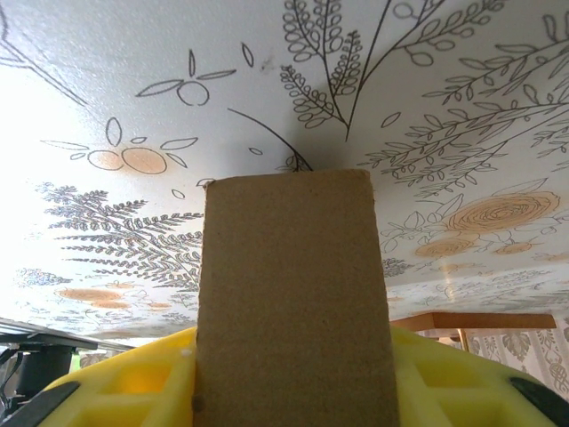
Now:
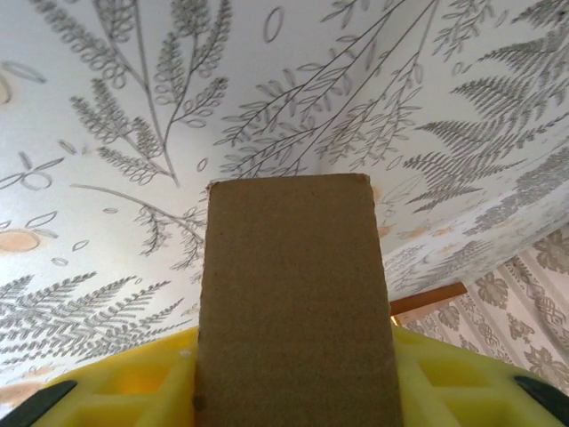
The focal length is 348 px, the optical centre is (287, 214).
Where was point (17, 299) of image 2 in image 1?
[124, 220]
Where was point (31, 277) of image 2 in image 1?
[145, 202]
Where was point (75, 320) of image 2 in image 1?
[168, 252]
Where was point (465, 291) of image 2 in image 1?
[553, 326]
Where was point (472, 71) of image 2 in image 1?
out of view
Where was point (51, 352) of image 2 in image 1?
[136, 273]
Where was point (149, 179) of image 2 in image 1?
[320, 122]
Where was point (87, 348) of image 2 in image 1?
[168, 278]
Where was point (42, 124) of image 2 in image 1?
[232, 13]
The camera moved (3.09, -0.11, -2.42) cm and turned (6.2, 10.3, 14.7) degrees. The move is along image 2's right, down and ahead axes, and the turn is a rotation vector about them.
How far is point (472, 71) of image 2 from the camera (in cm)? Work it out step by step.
Match in image 1: out of view, so can't triangulate
Depth by eye ≈ 11.7 cm
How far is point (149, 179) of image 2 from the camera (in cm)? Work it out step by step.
Match in image 1: (320, 122)
Lens distortion: small
Corrected for the turn = (320, 122) rotated by (-6.2, -10.3, -14.7) degrees = (239, 163)
Shift in x = 239 − 149 = 90 px
Pixels from centre = 239 − 287 = -48 px
Depth = (focal length × move right − pixels from centre × move ahead) ÷ shift = (348 × 3.09 − (-48) × (-2.42)) ÷ 90 = (1075.32 − 116.16) ÷ 90 = 959.16 ÷ 90 = 10.7 cm
